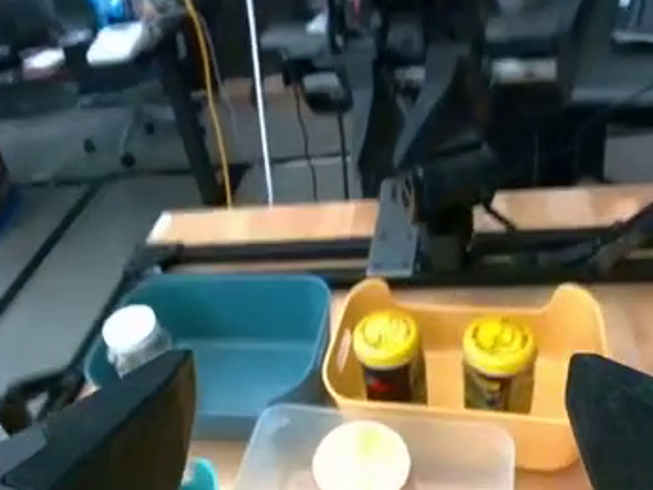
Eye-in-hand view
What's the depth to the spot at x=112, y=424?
7.2 cm.
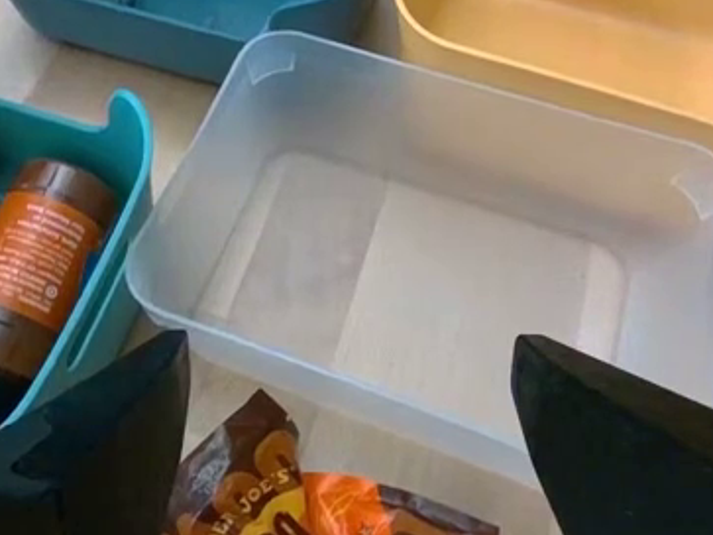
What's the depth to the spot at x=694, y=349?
23.0 cm.
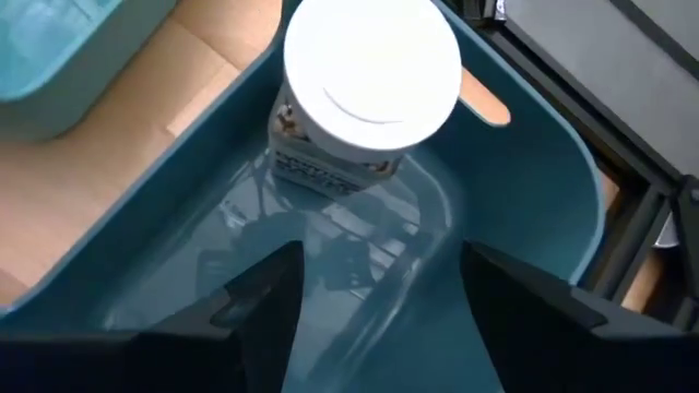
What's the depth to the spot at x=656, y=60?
23.6 cm.
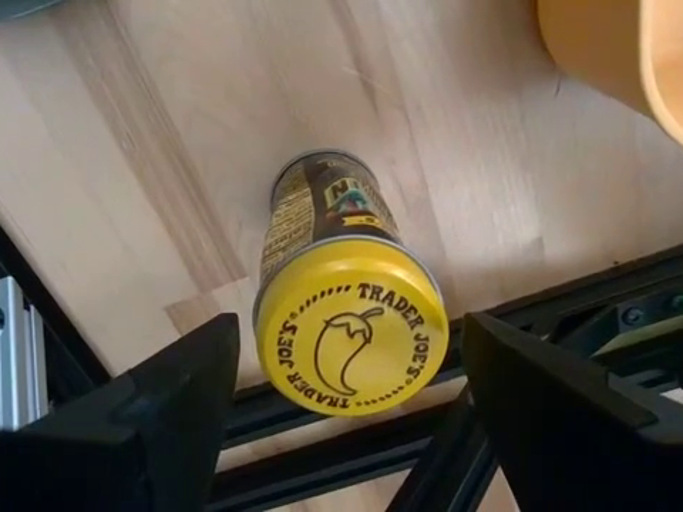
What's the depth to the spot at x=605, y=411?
6.8 cm.
